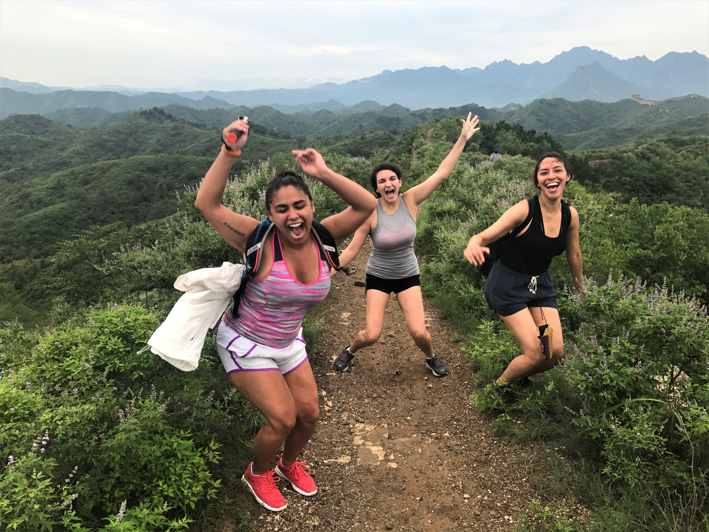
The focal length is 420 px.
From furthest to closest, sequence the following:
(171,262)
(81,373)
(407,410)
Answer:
1. (171,262)
2. (407,410)
3. (81,373)

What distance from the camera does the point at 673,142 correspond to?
76.4m

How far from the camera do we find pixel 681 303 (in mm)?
2979

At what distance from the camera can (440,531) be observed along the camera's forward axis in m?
2.88

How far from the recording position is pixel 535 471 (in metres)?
3.25

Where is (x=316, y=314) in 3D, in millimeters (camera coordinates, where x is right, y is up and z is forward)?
(-570, -733, 6340)

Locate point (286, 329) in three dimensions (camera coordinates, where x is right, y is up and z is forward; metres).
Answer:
(-0.41, -0.38, 2.55)

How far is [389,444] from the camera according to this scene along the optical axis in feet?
12.4

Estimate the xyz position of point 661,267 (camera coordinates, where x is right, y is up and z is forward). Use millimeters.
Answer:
(5189, -25, 7160)

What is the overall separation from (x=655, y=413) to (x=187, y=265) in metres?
4.71

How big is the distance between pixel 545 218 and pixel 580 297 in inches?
27.7

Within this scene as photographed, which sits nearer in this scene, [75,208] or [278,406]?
[278,406]

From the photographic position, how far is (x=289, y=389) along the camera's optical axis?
269cm

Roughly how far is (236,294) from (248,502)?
1.55m

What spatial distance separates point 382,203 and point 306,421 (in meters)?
2.37

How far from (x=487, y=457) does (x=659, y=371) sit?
146cm

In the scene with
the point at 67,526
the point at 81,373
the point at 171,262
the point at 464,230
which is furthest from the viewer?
the point at 464,230

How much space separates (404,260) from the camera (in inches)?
172

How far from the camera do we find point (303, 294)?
96.4 inches

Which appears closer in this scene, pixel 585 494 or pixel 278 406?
pixel 278 406

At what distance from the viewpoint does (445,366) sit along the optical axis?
15.6ft

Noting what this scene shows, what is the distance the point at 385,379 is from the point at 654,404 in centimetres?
262

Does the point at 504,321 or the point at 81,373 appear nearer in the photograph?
the point at 81,373
